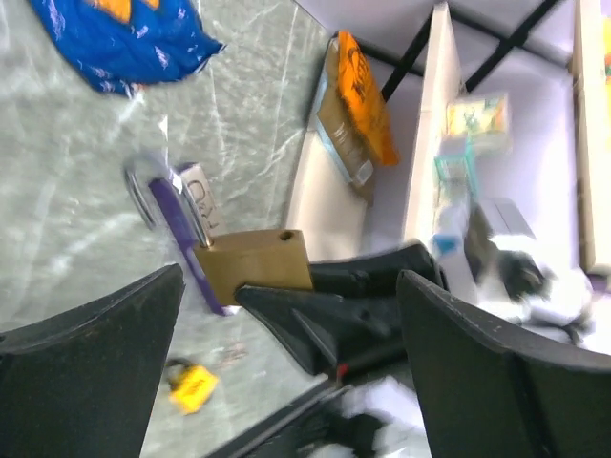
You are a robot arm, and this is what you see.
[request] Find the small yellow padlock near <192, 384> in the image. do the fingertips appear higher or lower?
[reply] higher
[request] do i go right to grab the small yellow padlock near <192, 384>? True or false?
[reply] false
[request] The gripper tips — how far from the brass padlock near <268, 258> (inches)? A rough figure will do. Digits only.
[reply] 3
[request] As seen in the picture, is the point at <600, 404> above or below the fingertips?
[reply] below
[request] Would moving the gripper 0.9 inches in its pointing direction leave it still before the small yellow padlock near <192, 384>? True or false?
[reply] true
